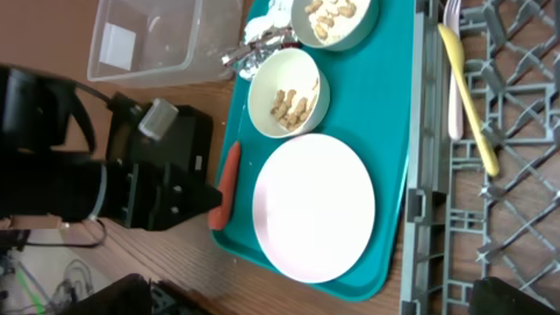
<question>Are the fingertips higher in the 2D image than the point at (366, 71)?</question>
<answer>Nope.</answer>
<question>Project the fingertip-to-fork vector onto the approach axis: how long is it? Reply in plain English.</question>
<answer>Along the tool axis, the fork sits beyond the tool tip by 34.6 cm.</answer>
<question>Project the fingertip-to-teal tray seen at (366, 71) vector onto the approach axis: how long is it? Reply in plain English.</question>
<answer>Along the tool axis, the teal tray sits beyond the tool tip by 41.3 cm.</answer>
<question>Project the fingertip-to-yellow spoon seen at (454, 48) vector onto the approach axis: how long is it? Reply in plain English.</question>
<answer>Along the tool axis, the yellow spoon sits beyond the tool tip by 30.2 cm.</answer>
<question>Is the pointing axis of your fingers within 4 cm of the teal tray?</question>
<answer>Nope.</answer>
